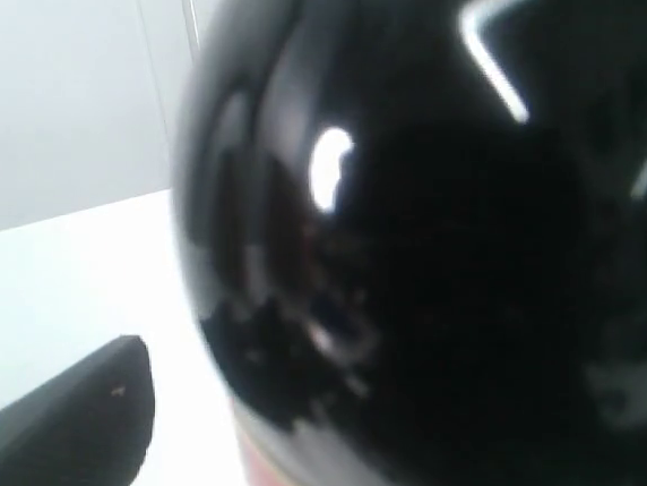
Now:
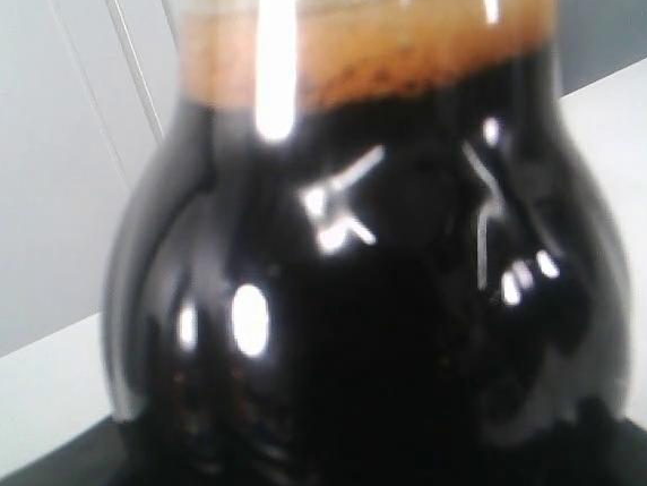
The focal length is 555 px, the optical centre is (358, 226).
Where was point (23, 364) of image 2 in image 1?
[42, 235]
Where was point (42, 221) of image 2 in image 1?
[66, 115]
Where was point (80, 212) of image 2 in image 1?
[105, 113]
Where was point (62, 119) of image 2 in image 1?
[101, 15]
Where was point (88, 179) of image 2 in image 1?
[117, 81]
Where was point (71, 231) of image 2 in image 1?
[93, 131]
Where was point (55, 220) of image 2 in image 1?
[79, 116]
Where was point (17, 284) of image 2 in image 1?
[32, 173]
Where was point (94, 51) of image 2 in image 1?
out of view
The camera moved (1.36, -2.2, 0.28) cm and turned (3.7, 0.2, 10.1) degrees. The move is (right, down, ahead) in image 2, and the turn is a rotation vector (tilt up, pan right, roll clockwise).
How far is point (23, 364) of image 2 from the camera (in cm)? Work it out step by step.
In image 1: (42, 235)
Lens distortion: small
Corrected for the turn = (42, 235) rotated by (-3.7, -0.2, -10.1) degrees = (47, 327)
Disparity in y = 327 − 364 = -37 px
Pixels from centre = 327 − 226 = 101 px
Depth = (focal length × move down − pixels from centre × move ahead) / disparity = (555 × (-2.2) − 101 × 0.28) / (-37) = (-1221 − 28.28) / (-37) = -1249.28 / (-37) = 33.8 cm
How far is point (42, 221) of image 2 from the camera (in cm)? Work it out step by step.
In image 1: (66, 115)
Lens distortion: small
Corrected for the turn = (66, 115) rotated by (-3.7, -0.2, -10.1) degrees = (54, 204)
Disparity in y = 204 − 221 = -17 px
Pixels from centre = 204 − 226 = -22 px
Depth = (focal length × move down − pixels from centre × move ahead) / disparity = (555 × (-2.2) − (-22) × 0.28) / (-17) = (-1221 − (-6.16)) / (-17) = -1214.84 / (-17) = 71.5 cm
